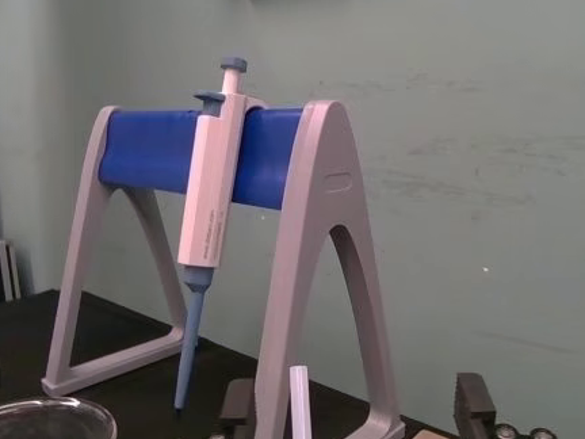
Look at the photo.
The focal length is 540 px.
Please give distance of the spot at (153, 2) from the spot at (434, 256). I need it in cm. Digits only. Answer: 71.9
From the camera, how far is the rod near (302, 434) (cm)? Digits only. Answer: 18.6
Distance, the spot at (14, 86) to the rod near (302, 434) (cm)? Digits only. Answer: 154.7
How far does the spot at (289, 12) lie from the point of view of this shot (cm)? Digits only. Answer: 81.7
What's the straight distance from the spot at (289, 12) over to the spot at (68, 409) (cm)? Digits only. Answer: 68.5
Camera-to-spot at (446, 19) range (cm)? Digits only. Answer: 65.6
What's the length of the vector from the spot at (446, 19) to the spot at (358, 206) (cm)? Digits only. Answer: 41.3
